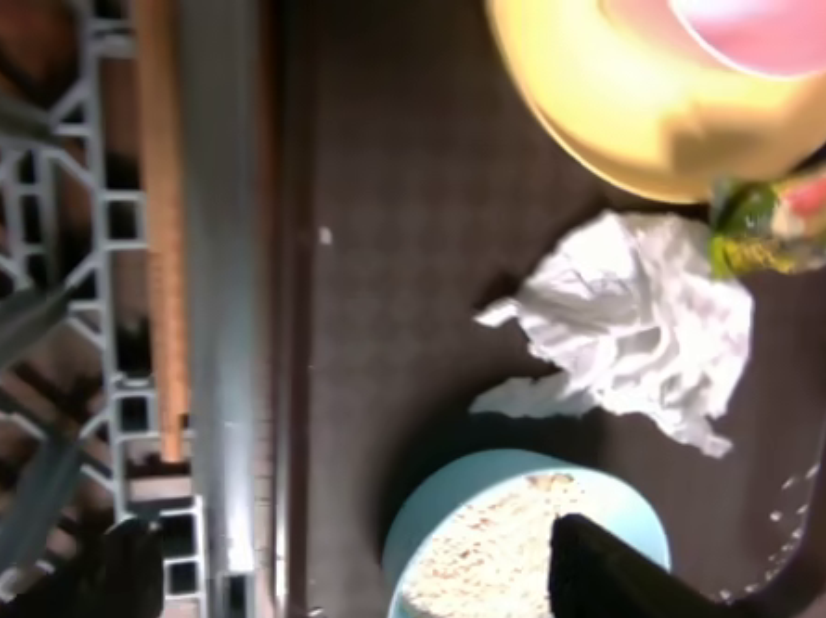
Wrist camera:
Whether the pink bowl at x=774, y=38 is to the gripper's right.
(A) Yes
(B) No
(A) Yes
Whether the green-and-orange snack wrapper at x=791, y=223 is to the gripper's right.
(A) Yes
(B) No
(A) Yes
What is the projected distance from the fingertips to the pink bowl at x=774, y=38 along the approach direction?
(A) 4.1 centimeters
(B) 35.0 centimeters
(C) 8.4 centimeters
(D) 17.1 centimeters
(D) 17.1 centimeters
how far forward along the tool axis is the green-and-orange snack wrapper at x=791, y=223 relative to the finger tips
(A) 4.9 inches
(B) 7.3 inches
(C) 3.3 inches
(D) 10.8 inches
(B) 7.3 inches
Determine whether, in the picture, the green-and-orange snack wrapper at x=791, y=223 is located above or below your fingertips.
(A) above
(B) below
(A) above
